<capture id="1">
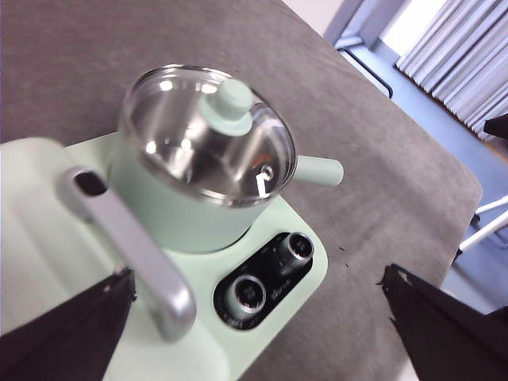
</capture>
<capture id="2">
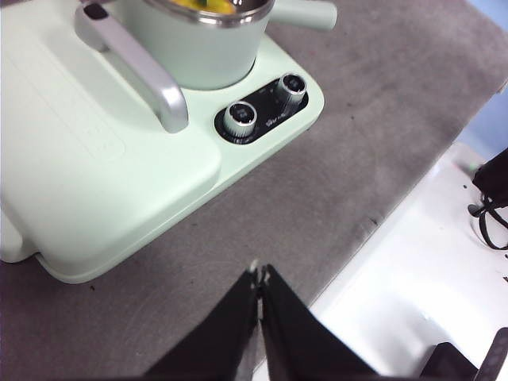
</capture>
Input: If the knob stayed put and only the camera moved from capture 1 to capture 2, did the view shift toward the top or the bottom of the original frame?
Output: the bottom
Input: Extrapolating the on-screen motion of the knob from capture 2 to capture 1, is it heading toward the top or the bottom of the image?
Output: the bottom
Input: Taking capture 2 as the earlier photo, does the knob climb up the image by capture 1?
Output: no
